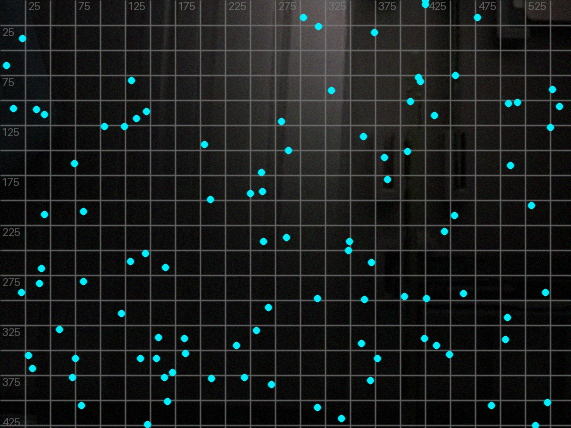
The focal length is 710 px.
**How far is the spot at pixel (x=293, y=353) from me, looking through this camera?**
~0.390 metres.

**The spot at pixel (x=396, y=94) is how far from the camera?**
~0.371 metres.

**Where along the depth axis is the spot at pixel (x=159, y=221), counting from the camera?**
~0.396 metres.

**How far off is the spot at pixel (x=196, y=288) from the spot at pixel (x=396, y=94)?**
~0.149 metres.

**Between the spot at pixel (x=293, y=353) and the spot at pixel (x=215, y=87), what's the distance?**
~0.149 metres.

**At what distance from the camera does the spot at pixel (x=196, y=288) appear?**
~0.394 metres.

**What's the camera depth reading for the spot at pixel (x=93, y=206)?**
~0.399 metres.

